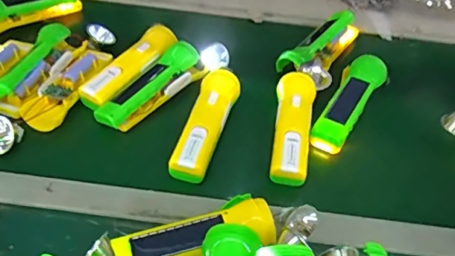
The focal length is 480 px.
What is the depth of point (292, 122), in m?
0.60
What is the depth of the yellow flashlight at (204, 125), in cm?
60.6
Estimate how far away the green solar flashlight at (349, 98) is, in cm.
65.5
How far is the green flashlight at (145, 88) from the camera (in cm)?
64.9
